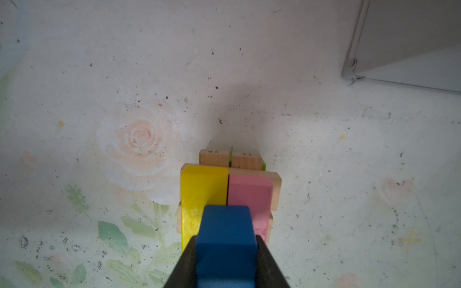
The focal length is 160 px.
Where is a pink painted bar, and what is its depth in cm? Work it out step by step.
Position in the image: (249, 192)
Opposite edges: (227, 203), (270, 209)
Span in pixels = √((270 − 227)² + (209 − 203)²) = 43 px
Physical span ≈ 2.8 cm
Distance from the camera = focal length × physical span / span in pixels = 160 × 2.8 / 43 = 10.4 cm
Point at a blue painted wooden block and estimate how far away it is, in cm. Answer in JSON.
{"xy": [226, 237], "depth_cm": 8.2}
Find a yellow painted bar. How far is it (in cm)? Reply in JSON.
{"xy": [202, 189], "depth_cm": 10.4}
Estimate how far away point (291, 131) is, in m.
0.167
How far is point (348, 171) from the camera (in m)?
0.174
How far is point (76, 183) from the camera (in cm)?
18.9
